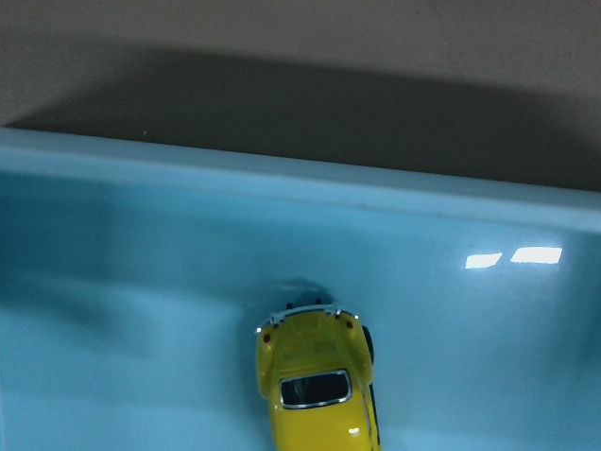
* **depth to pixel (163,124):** 19.7 centimetres.
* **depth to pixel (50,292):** 21.5 centimetres.
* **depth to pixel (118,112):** 19.6 centimetres.
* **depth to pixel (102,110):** 19.5 centimetres.
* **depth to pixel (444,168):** 20.3 centimetres.
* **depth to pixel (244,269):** 21.2 centimetres.
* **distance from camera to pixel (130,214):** 20.6 centimetres.
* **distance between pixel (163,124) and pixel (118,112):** 2.0 centimetres.
